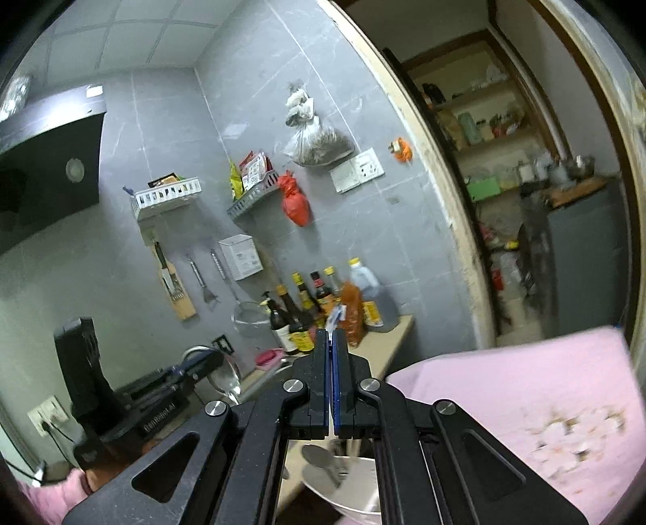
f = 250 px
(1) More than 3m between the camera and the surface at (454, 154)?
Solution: No
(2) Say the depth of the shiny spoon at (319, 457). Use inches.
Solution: 10.5in
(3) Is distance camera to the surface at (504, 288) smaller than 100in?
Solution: Yes
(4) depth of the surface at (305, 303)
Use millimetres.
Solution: 913mm
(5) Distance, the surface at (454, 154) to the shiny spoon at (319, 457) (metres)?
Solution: 1.971m
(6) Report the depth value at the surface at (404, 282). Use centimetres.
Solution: 77.6cm
